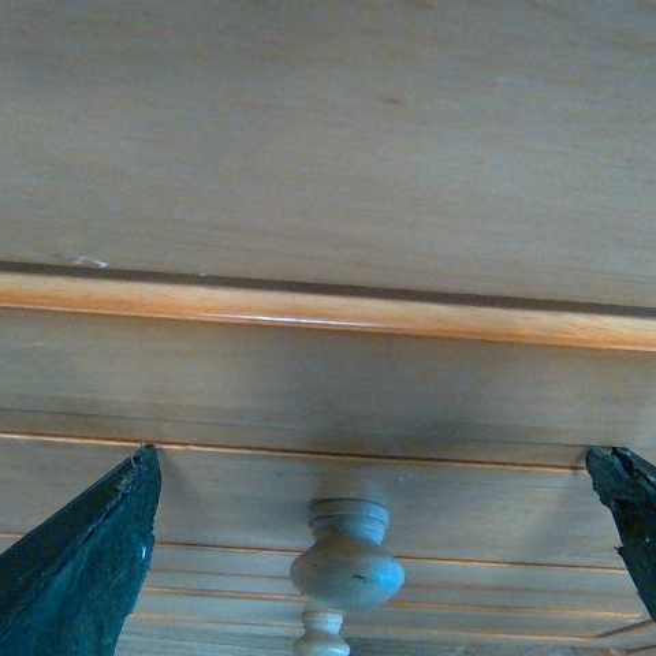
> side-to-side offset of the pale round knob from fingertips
Left by 0.4cm
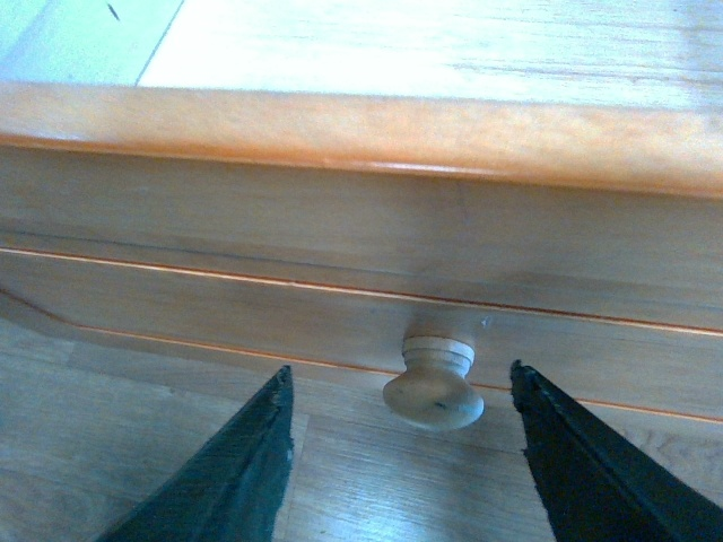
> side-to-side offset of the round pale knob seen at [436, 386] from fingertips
Right by 0.9cm
